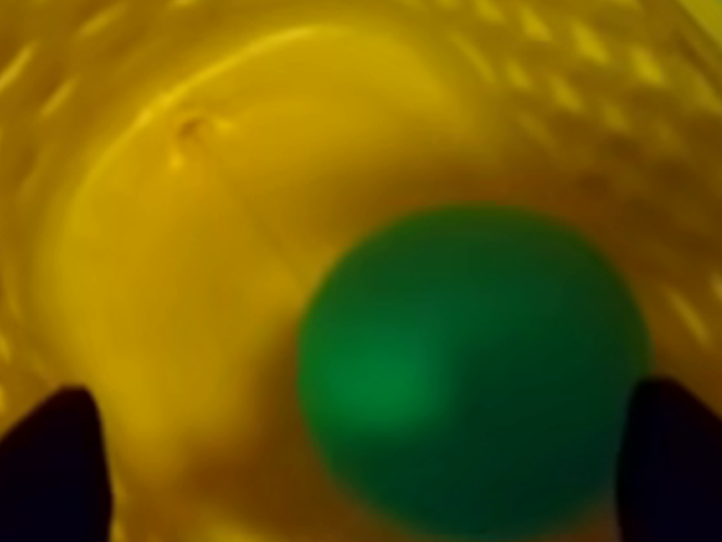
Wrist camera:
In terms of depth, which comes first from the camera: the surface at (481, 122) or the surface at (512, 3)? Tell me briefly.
I'd say the surface at (512, 3).
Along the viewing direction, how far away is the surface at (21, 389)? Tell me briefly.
The surface at (21, 389) sits about 237 mm away.
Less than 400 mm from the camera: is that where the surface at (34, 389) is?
yes
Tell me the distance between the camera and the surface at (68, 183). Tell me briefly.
The camera is 265 mm from the surface at (68, 183).
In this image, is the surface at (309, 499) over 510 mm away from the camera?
no
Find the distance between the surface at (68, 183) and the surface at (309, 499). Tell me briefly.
Best guess: 107 mm.
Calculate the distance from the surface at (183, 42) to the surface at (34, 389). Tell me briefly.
Around 99 mm, point to point.
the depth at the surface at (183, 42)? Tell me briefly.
About 259 mm.
